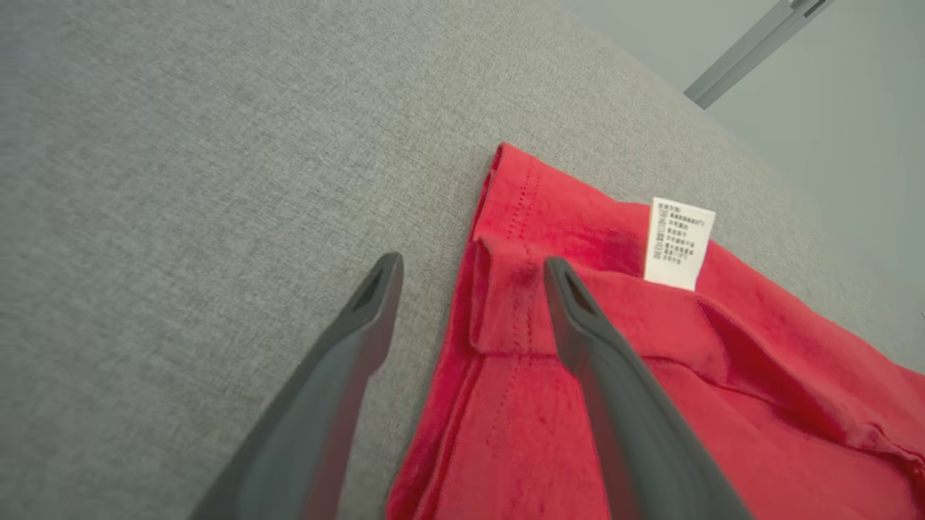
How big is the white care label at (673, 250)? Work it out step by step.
Actual size ~ 3.0 cm
Opposite edges: (665, 284), (685, 203)
Apparent size = sqrt((685 - 665)**2 + (284 - 203)**2) = 83 px
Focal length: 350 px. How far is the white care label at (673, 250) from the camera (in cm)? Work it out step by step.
Distance from the camera = focal length * actual size / apparent size = 350 * 3.0 / 83 = 12.7 cm
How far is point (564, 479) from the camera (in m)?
0.108
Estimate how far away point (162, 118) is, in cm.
11.0
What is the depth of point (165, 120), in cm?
11.0
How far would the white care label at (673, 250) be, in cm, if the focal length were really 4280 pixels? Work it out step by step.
Distance from the camera = focal length * actual size / apparent size = 4280 * 3.0 / 83 = 154.7 cm
